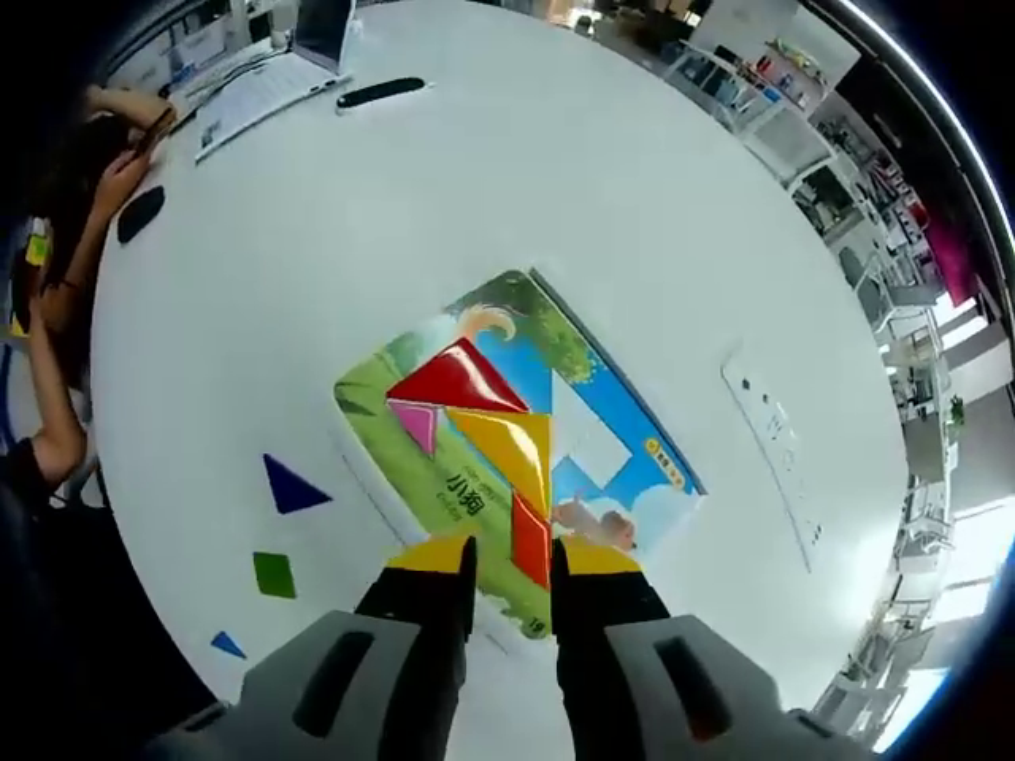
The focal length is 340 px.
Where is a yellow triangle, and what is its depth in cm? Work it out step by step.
Location: (513, 439)
Opposite edges: (494, 466), (549, 416)
Apparent span = sqrt((549 - 494)**2 + (466 - 416)**2) = 74 px
Real span ~ 4.4 cm
Depth = focal length * real span / apparent span = 340 * 4.4 / 74 = 20.2 cm
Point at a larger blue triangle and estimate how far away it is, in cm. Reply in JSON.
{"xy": [294, 495], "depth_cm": 17.7}
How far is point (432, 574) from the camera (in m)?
0.087
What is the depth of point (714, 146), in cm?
44.0
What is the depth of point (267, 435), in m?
0.183
